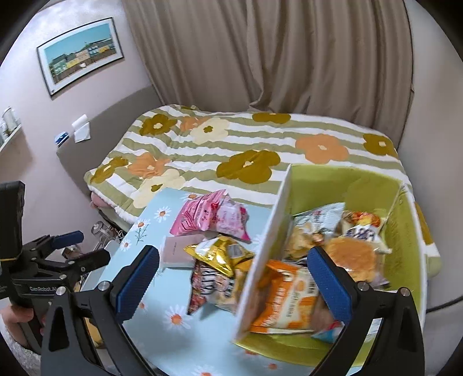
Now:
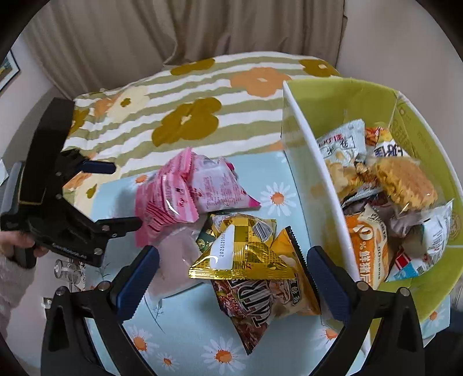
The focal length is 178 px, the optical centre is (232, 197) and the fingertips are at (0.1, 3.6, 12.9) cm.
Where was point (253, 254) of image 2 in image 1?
[217, 254]
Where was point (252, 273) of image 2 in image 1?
[210, 262]
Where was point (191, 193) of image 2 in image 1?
[214, 217]
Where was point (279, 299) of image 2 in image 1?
[218, 286]
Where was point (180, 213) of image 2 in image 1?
[200, 224]
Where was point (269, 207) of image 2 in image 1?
[256, 245]
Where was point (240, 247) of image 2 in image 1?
[213, 248]
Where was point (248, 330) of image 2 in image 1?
[196, 299]
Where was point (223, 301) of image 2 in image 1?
[194, 277]
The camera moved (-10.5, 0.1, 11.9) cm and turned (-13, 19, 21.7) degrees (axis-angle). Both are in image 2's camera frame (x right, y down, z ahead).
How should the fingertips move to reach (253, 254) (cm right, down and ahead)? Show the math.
Same point in image 1: (217, 254)
Lens distortion: small
Without the rotation = (217, 254) rotated by (13, -19, -21.7) degrees = (173, 227)
Parallax in x = 173 - 253 = -80 px
Pixels from centre = 173 - 232 = -59 px
Depth = (focal length × move right - pixels from centre × move ahead) / parallax = (178 × (-10.5) - (-59) × 11.9) / (-80) = (-1869 - (-702.1)) / (-80) = -1166.9 / (-80) = 14.6 cm
Right of the camera = (x - centre x) × depth / focal length = (253 - 232) × 14.6 / 178 = 1.7 cm
Down from the camera = (y - centre y) × depth / focal length = (254 - 197) × 14.6 / 178 = 4.7 cm
From the fingertips = (right, down, depth) - fingertips = (1.7, 4.7, 14.6) - (0.1, 3.6, 12.9) = (1.6, 1.1, 1.7) cm
Is that point where the fingertips would close? maybe
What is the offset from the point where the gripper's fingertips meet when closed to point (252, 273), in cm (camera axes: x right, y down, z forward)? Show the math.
Same point in image 1: (210, 262)
Lens distortion: small
Without the rotation = (210, 262) rotated by (13, -19, -21.7) degrees = (169, 238)
Parallax in x = 169 - 252 = -83 px
Pixels from centre = 169 - 232 = -63 px
Depth = (focal length × move right - pixels from centre × move ahead) / parallax = (178 × (-10.5) - (-63) × 11.9) / (-83) = (-1869 - (-749.7)) / (-83) = -1119.3 / (-83) = 13.5 cm
Right of the camera ≈ 1.6 cm
Down from the camera ≈ 6.1 cm
From the fingertips = (right, down, depth) - fingertips = (1.6, 6.1, 13.5) - (0.1, 3.6, 12.9) = (1.5, 2.5, 0.6) cm
Is that point where the fingertips would close? no
